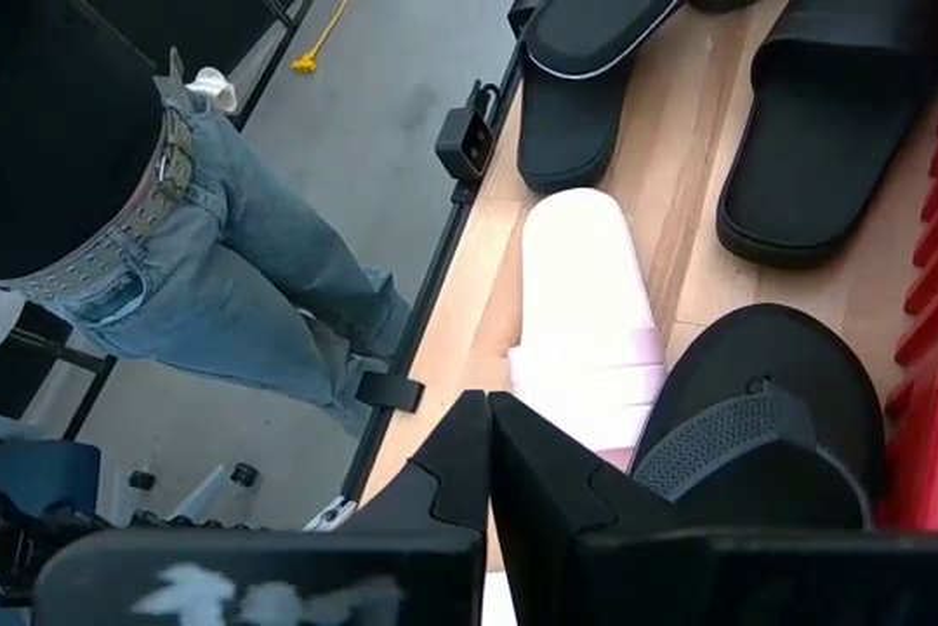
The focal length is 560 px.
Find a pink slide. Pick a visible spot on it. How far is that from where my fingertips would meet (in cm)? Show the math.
Where the fingertips would meet: pixel (484, 412), depth ~ 10.9 cm
Pink slide: pixel (587, 371), depth ~ 34.3 cm
Ahead = object depth - fingertip depth = 34.3 - 10.9 = 23.4 cm
Right of the fingertips ~ 8.6 cm
Down from the fingertips ~ 1.5 cm
Distance = sqrt(ahead**2 + right**2 + down**2) = sqrt(23.4**2 + 8.6**2 + 1.5**2) = 25.0 cm
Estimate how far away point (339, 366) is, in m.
1.091
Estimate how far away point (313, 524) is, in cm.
43.2
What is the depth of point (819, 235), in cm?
34.2
